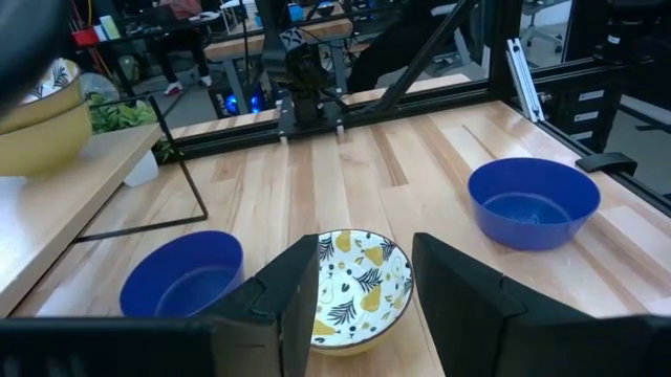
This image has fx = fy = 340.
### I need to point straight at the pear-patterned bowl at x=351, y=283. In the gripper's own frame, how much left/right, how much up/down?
Right 0.3 centimetres and down 14.1 centimetres.

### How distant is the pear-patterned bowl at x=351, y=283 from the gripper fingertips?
About 23.2 centimetres.

